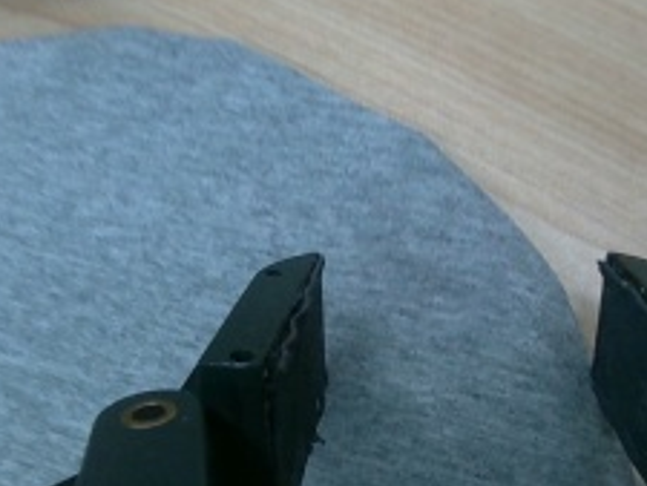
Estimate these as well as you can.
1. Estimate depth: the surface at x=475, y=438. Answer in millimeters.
roughly 101 mm
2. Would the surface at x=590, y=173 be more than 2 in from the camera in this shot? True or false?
true
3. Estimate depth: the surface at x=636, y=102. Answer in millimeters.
roughly 122 mm
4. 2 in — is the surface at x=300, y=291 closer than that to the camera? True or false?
false
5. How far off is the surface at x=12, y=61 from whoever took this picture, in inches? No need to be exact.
roughly 6 in
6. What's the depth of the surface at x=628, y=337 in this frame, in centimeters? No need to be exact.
roughly 8 cm
